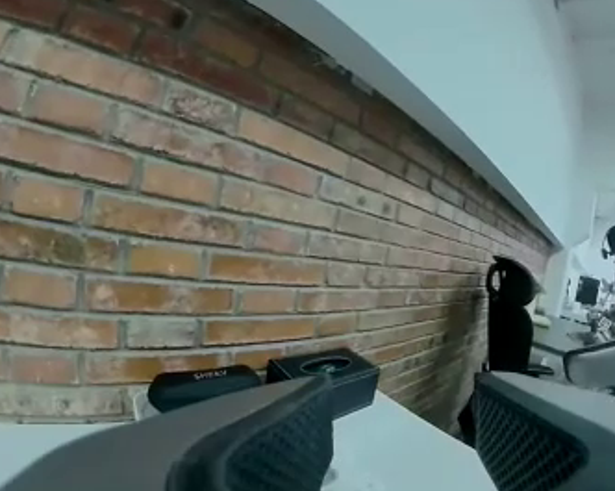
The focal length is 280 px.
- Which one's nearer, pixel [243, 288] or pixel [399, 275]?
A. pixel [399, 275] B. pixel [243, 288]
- B.
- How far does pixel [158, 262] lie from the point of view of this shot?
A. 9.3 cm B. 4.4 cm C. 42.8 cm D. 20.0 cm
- C.
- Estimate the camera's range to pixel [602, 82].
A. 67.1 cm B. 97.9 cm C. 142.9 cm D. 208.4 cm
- C.
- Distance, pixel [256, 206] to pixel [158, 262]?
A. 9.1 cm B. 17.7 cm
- B.
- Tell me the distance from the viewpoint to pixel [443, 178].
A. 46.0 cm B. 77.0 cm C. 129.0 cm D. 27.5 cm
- B.
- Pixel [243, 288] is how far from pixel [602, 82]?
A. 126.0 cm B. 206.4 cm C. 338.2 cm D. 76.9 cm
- C.
